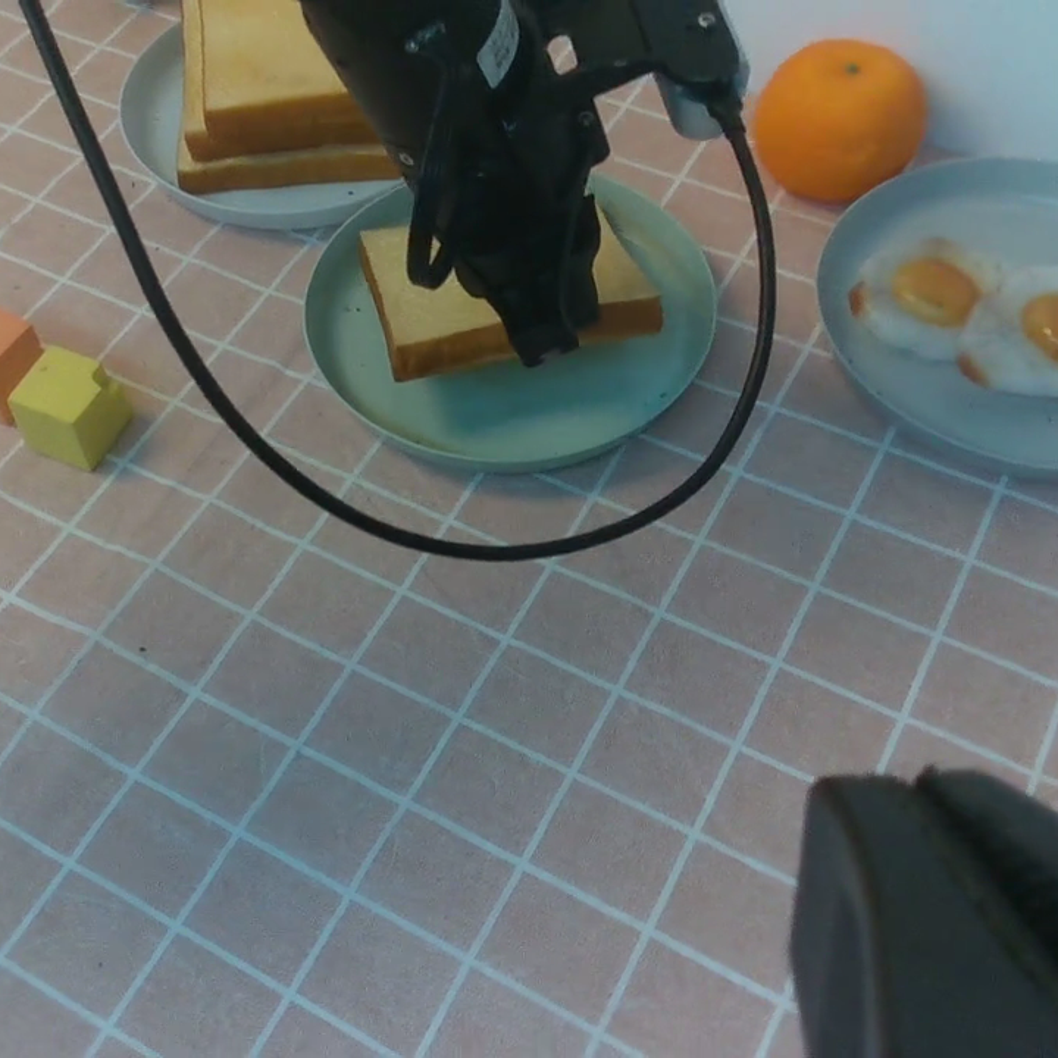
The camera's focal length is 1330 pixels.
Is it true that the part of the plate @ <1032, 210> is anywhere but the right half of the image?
no
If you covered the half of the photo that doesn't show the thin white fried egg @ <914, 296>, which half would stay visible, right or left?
right
